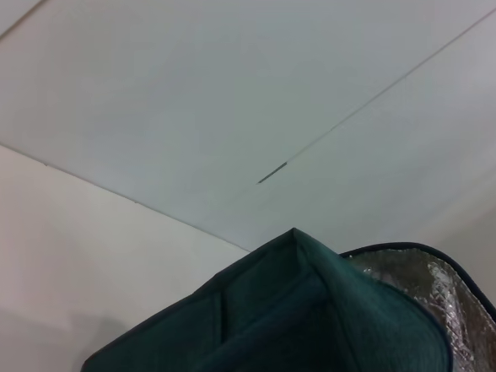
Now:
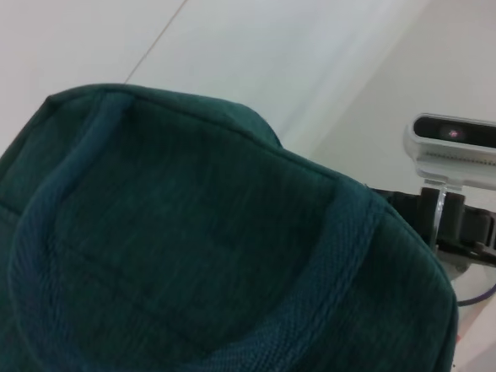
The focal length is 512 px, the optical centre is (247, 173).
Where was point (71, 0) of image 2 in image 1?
[285, 78]
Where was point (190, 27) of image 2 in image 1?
[375, 114]
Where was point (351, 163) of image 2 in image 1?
[479, 267]
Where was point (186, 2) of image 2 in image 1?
[382, 93]
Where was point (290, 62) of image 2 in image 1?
[454, 158]
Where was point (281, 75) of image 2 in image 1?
[440, 169]
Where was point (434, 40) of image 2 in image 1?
out of view
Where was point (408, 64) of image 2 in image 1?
out of view
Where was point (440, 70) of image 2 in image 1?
out of view
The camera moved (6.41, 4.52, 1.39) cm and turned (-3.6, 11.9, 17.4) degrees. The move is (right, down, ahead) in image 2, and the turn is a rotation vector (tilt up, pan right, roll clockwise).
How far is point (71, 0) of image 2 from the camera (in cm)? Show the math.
In image 1: (285, 78)
Lens distortion: small
With the camera's turn undone = (285, 78) rotated by (3.6, -11.9, -17.4) degrees = (143, 52)
Parallax in x = 143 − 71 = 72 px
Pixels from centre = 143 − 247 = -104 px
Depth = (focal length × move right − pixels from centre × move ahead) / parallax = (512 × 6.41 − (-104) × 1.39) / 72 = (3281.92 − (-144.56)) / 72 = 3426.48 / 72 = 47.6 cm
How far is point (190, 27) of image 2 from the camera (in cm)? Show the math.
In image 1: (375, 114)
Lens distortion: small
With the camera's turn undone = (375, 114) rotated by (3.6, -11.9, -17.4) degrees = (241, 64)
Parallax in x = 241 − 190 = 51 px
Pixels from centre = 241 − 247 = -6 px
Depth = (focal length × move right − pixels from centre × move ahead) / parallax = (512 × 6.41 − (-6) × 1.39) / 51 = (3281.92 − (-8.34)) / 51 = 3290.26 / 51 = 64.5 cm
